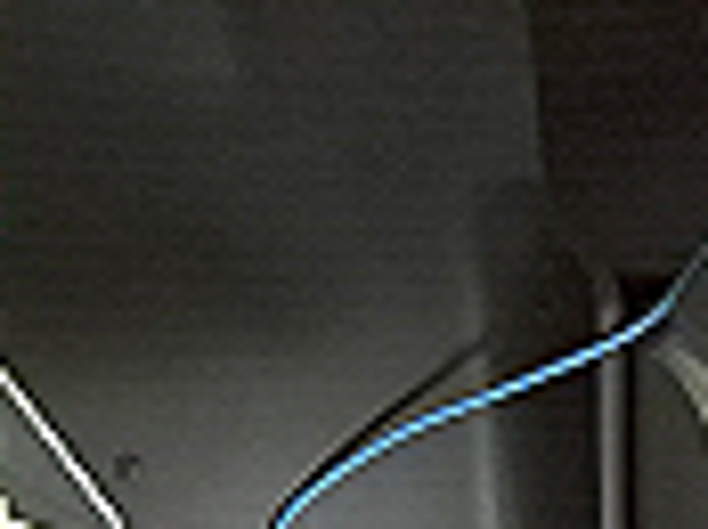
Relative to the camera, the surface at (x=85, y=508) sits at a depth of 27.9 cm.
The distance from the camera to the surface at (x=297, y=36) is 31.4 cm.
From the viewpoint of this photo, the surface at (x=451, y=516) is 28.1 cm away.
The surface at (x=174, y=215) has a depth from the camera of 29.1 cm.
The distance between the camera and the surface at (x=248, y=101) comes out to 30.5 cm.
Measured from the camera, the surface at (x=329, y=174) is 30.5 cm away.
